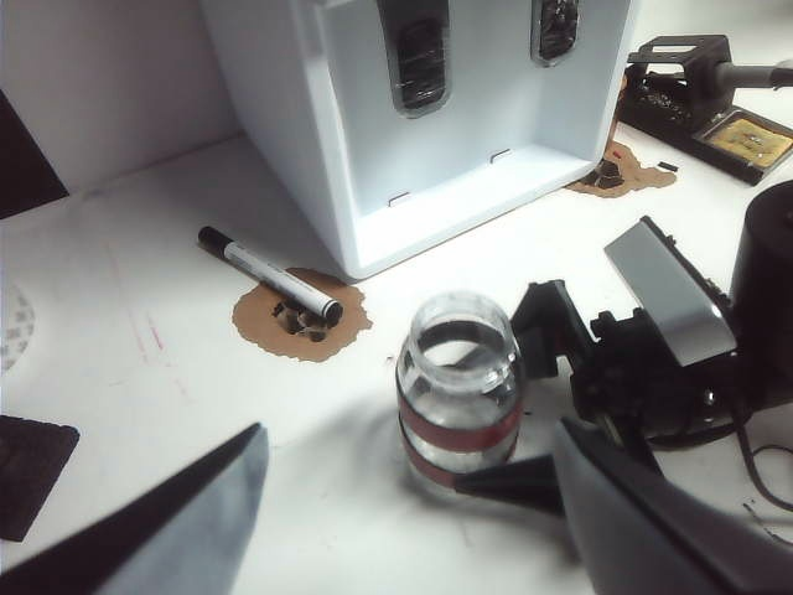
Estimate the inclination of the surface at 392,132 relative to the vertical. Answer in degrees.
approx. 5°

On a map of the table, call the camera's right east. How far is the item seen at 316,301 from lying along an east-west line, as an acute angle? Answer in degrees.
approx. 37°

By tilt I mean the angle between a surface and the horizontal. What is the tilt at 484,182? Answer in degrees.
approx. 3°

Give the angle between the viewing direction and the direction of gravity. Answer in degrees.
approx. 38°

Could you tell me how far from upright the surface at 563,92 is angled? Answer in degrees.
approx. 3°

